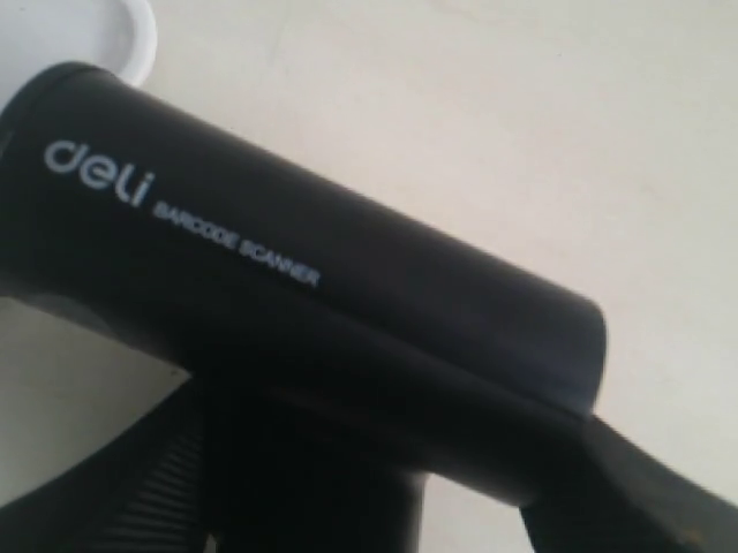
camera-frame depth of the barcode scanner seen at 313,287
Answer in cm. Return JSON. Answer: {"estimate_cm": 8.9}
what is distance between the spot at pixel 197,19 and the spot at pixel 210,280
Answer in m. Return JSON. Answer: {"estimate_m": 0.143}
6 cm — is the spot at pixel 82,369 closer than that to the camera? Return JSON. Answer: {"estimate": false}
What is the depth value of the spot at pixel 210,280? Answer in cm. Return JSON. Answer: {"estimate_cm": 8.8}
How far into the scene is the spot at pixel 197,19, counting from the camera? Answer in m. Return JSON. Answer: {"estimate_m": 0.198}
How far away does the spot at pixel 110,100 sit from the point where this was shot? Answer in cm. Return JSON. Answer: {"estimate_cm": 9.5}
